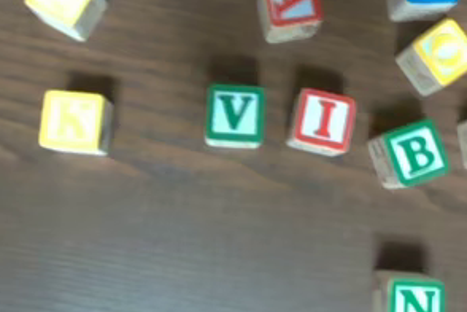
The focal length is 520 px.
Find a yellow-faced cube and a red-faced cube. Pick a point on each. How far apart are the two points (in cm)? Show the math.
Yellow-faced cube: pixel (67, 0), depth ≈ 28.0 cm
Red-faced cube: pixel (324, 110), depth ≈ 28.0 cm
Gap in the image plane ≈ 15.2 cm
Depth gap = 28.0 - 28.0 = 0.0 cm
Total distance = √(gap in the image plane² + depth gap²) = √(15.2² + 0.0²) = 15.2 cm
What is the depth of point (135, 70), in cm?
30.8
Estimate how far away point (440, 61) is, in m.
0.289
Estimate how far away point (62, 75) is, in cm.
30.4
